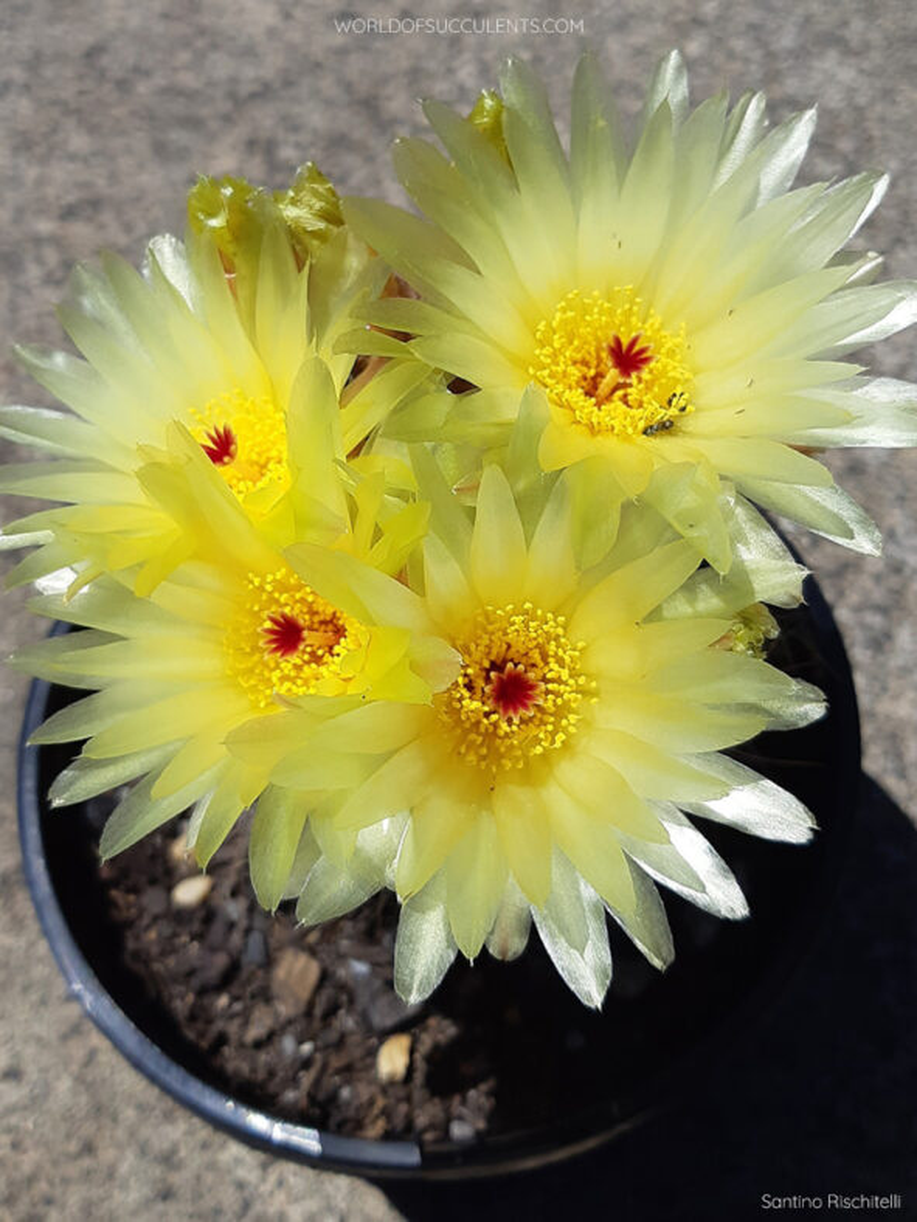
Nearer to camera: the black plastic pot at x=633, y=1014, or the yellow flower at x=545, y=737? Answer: The yellow flower
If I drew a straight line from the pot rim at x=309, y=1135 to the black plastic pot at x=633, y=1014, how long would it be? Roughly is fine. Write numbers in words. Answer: Six centimetres
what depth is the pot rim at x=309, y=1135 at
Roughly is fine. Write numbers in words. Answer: Thirty centimetres
